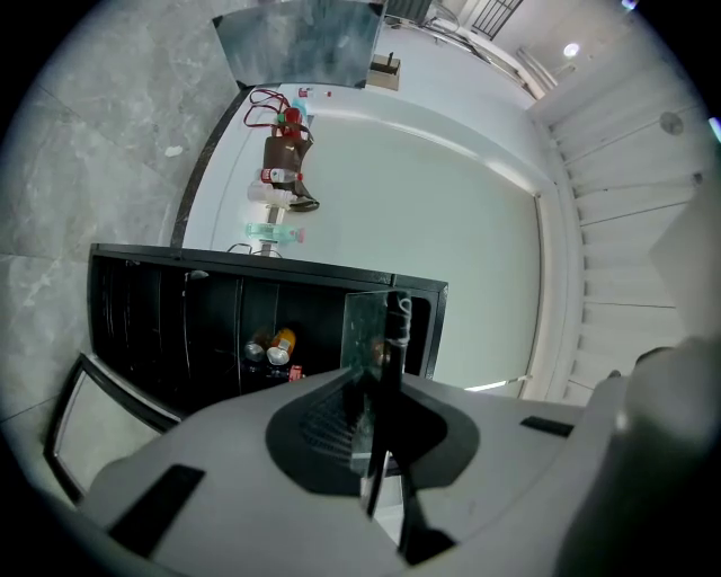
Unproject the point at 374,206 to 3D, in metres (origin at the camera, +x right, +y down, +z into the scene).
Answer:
(0.063, -0.448, 0.897)

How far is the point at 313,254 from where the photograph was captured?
2.780 ft

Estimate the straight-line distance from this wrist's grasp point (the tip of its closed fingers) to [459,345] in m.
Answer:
1.137

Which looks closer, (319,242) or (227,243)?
(227,243)

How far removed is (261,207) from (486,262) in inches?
56.46

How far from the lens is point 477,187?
102.8 cm

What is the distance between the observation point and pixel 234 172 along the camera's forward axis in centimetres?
59.7

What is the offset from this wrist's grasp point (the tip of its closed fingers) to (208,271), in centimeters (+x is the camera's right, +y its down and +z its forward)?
(-28.1, -8.1, 13.0)

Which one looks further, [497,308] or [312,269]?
[497,308]

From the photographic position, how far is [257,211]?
2.422ft

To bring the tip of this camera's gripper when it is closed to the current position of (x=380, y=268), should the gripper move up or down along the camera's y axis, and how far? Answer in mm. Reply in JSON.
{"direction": "up", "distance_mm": 150}

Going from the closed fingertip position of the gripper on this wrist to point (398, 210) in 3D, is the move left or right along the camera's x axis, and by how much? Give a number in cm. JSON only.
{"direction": "right", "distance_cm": 19.4}

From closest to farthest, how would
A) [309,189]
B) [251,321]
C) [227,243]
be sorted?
1. [251,321]
2. [227,243]
3. [309,189]

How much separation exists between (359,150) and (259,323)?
3.554 feet

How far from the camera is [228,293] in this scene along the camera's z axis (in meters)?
0.499

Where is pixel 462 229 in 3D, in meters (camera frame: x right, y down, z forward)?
(0.652, -0.378, 0.996)

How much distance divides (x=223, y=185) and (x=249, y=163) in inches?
6.20

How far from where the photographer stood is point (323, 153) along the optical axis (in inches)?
33.34

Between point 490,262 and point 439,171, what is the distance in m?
0.722

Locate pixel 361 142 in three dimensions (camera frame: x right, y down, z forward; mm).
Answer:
(-14, -913, 886)

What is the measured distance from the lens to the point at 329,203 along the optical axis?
0.856 m

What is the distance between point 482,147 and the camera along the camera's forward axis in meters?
0.919

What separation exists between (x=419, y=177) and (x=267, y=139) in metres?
0.894

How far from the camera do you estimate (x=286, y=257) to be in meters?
0.827

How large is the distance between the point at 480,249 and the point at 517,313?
658 millimetres

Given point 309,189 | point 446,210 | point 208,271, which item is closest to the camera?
point 208,271

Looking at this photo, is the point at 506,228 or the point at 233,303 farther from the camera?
the point at 506,228
